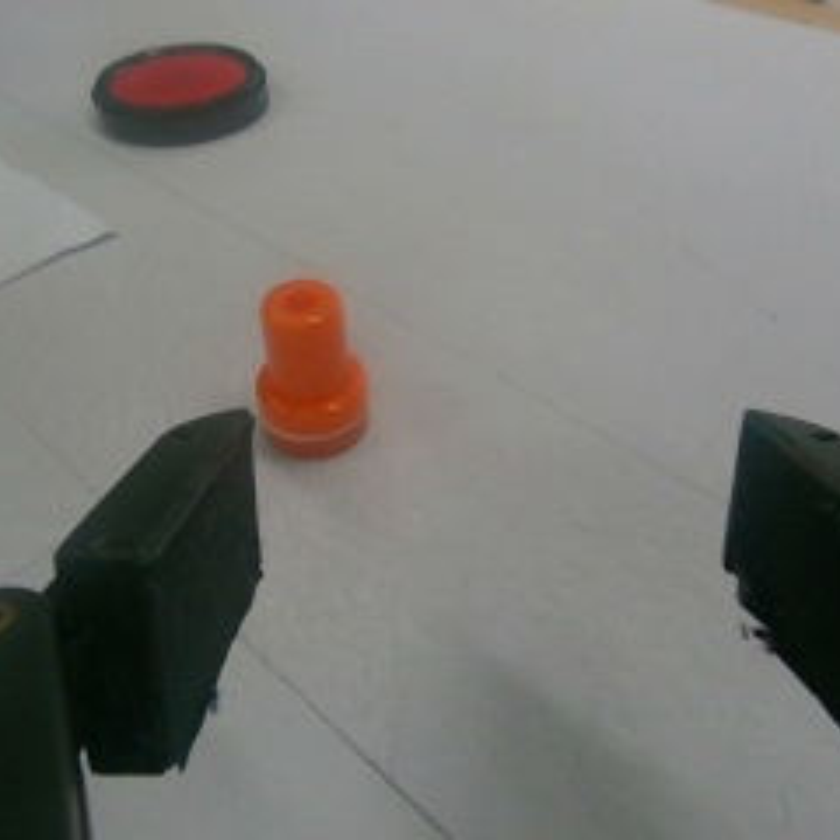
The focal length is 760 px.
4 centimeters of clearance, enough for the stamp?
Yep
